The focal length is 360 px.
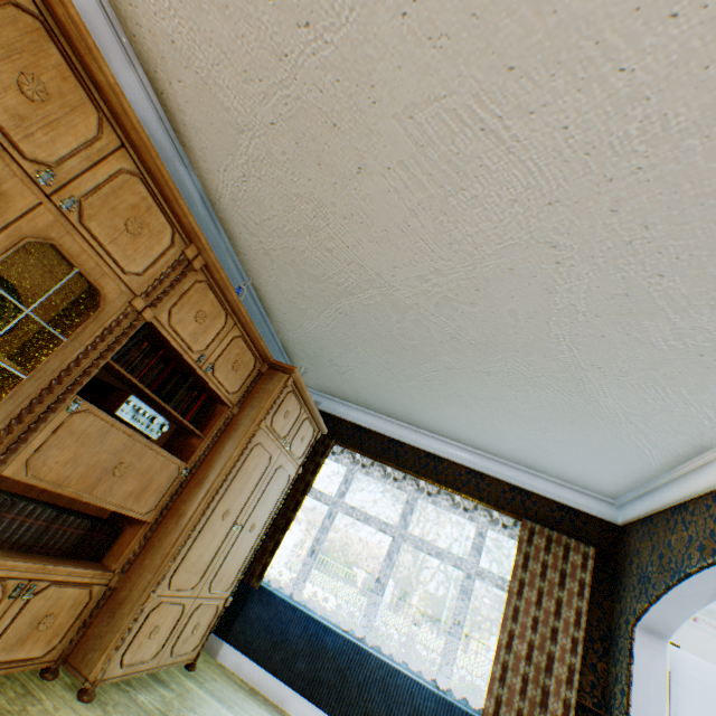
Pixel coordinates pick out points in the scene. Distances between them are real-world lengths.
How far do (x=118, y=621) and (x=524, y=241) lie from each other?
3.57m

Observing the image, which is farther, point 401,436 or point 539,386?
point 401,436

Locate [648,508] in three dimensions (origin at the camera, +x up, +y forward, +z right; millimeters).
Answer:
(-1462, 3479, 2821)

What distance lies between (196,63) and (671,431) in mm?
4107

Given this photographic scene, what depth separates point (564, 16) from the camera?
1.30m

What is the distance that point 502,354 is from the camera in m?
2.90

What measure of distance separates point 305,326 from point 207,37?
246cm

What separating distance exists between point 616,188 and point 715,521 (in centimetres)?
264

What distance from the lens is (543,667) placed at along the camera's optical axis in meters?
3.38

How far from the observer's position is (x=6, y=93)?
4.45 ft

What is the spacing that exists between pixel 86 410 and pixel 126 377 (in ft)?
1.02

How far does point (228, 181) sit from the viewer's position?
8.85 feet

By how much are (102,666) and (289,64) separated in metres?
3.74

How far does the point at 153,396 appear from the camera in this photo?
242cm

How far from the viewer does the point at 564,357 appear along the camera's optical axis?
264cm

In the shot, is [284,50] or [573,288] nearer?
[284,50]

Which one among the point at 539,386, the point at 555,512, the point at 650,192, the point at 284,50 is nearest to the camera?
the point at 650,192

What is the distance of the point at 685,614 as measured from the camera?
2992mm

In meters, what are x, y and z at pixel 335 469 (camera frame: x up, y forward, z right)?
(-21.96, 70.62, -4.52)

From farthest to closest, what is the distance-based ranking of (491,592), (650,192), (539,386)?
(491,592) → (539,386) → (650,192)

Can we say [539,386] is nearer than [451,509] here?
Yes

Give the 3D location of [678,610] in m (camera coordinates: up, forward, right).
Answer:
(-2.11, 3.00, 2.69)

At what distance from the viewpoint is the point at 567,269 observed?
207 cm
